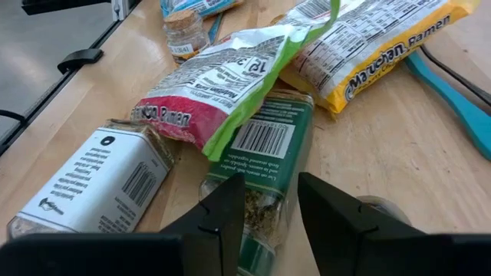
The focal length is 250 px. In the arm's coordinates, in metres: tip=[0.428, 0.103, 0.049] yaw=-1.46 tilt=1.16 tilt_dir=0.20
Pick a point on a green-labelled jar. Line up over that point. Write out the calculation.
Green-labelled jar: pixel (264, 156)
Where the gripper would land: (272, 187)
Error right in the image ~ -0.002 m
Error up in the image ~ 0.016 m
Image right, in the arm's axes = (cos(yaw), sin(yaw)) = (cos(-1.46), sin(-1.46)) = (0.111, -0.994)
Image up, in the arm's axes = (-sin(yaw), cos(yaw)) = (0.994, 0.111)
Move = error right * image right + error up * image up = -0.002 * (0.111, -0.994) + 0.016 * (0.994, 0.111) = (0.016, 0.004) m
Goal = tip + move = (0.428, 0.103) + (0.016, 0.004) = (0.444, 0.107) m
Length of the move = sqrt(0.016**2 + 0.004**2) = 0.016 m
Lined up already (within 0.02 m)? 0.016 < 0.02, so yes
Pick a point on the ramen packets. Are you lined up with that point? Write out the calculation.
Ramen packets: pixel (215, 84)
Where the gripper would land: (272, 187)
Error right in the image ~ -0.022 m
Error up in the image ~ 0.047 m
Image right, in the arm's axes = (cos(yaw), sin(yaw)) = (cos(-1.46), sin(-1.46)) = (0.111, -0.994)
Image up, in the arm's axes = (-sin(yaw), cos(yaw)) = (0.994, 0.111)
Move = error right * image right + error up * image up = -0.022 * (0.111, -0.994) + 0.047 * (0.994, 0.111) = (0.044, 0.027) m
Goal = tip + move = (0.428, 0.103) + (0.044, 0.027) = (0.472, 0.130) m
Length of the move = sqrt(0.044**2 + 0.027**2) = 0.052 m
Lined up (within 0.02 m)? 0.052 >= 0.02, so no
